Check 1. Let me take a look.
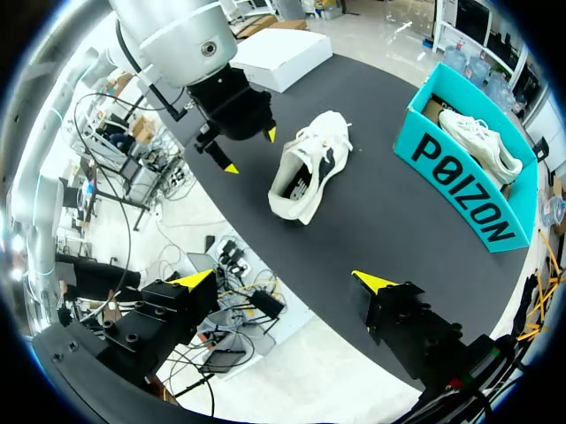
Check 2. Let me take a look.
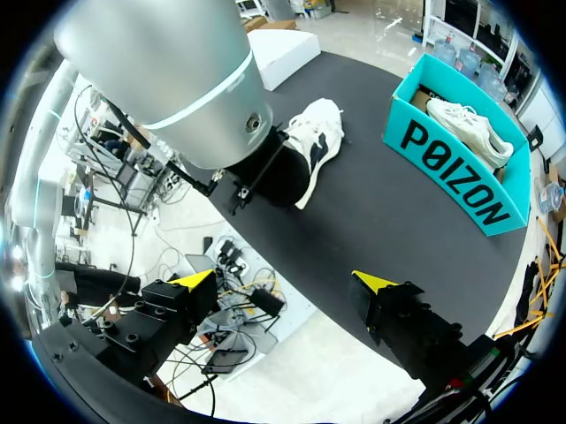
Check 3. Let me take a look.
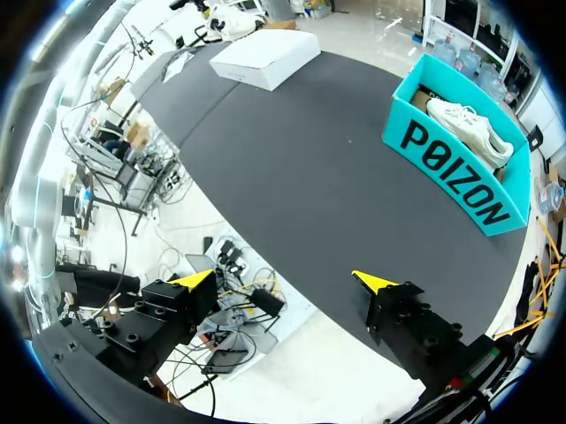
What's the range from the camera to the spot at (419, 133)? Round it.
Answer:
The spot at (419, 133) appears at a camera distance of 28 centimeters.
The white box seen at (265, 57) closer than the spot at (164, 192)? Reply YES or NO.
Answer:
YES.
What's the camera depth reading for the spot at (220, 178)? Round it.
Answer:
Seen from the camera, the spot at (220, 178) lies at a depth of 51 centimeters.
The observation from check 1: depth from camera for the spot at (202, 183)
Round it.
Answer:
The spot at (202, 183) appears at a camera distance of 54 centimeters.
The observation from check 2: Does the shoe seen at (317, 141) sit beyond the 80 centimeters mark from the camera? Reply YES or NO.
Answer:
NO.
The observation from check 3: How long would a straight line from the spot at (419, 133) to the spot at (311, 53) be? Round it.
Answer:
Measured point to point, the spot at (419, 133) and the spot at (311, 53) are 52 centimeters apart.
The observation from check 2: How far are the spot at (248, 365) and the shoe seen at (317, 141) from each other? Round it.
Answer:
As the crow flies, the spot at (248, 365) to the shoe seen at (317, 141) is 112 centimeters.
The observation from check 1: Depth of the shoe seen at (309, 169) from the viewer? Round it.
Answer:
The distance from the camera to the shoe seen at (309, 169) is 33 centimeters.
